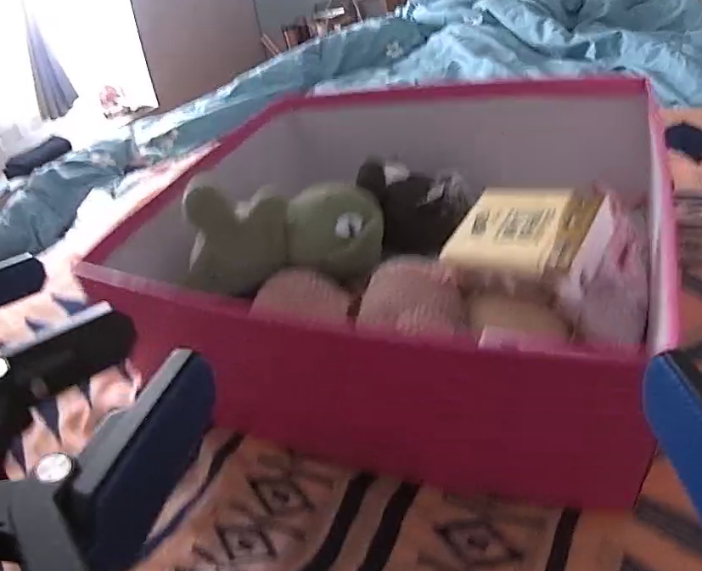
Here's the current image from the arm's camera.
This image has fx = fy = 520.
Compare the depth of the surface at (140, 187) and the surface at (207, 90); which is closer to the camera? the surface at (140, 187)
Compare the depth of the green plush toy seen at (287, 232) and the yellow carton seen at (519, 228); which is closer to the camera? the yellow carton
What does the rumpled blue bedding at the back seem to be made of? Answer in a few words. Soft fabric
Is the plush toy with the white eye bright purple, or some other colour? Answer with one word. Green
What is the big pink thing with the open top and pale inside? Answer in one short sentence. It is an open box holding soft toys.
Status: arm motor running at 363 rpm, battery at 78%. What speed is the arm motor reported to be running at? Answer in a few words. 363 rpm
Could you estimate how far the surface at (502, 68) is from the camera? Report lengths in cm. 95.3 centimetres
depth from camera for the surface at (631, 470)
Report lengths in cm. 16.3 centimetres
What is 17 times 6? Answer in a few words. 102
